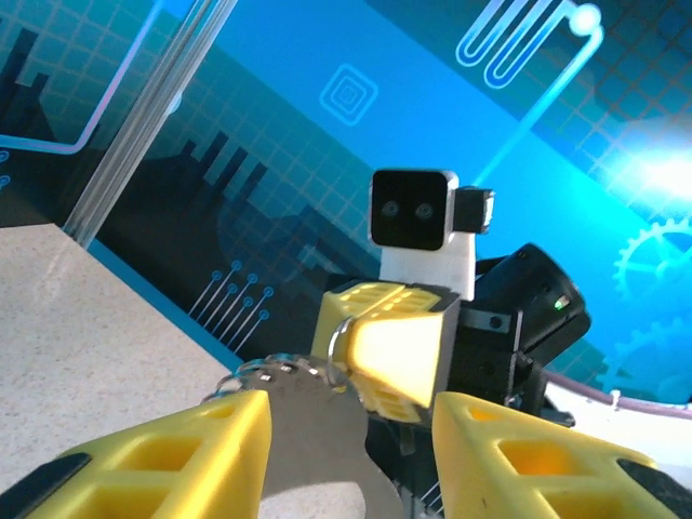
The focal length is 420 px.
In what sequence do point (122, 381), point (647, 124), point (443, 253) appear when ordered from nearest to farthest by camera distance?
point (443, 253) → point (122, 381) → point (647, 124)

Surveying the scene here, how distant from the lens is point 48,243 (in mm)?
669

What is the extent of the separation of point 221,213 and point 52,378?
0.35 metres

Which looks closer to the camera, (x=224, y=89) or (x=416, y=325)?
(x=416, y=325)

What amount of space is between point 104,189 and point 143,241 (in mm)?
110

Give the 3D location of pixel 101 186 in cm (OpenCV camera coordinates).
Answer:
(-42.9, -12.7, 73.1)

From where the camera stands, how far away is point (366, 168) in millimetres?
678

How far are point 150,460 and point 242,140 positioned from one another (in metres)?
0.69

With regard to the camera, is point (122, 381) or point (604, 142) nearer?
point (122, 381)

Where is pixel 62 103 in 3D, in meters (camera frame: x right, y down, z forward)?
(-0.392, -0.215, 0.575)

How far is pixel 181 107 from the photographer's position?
28.14 inches

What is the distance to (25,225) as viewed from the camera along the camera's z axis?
2.189ft

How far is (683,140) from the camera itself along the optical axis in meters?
0.59

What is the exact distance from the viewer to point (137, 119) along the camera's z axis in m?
0.70

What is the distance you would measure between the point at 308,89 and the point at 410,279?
54.2cm

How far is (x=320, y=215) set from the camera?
2.310 feet

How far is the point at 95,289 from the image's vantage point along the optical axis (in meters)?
0.65

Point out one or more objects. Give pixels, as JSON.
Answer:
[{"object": "keyring", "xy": [335, 335]}]
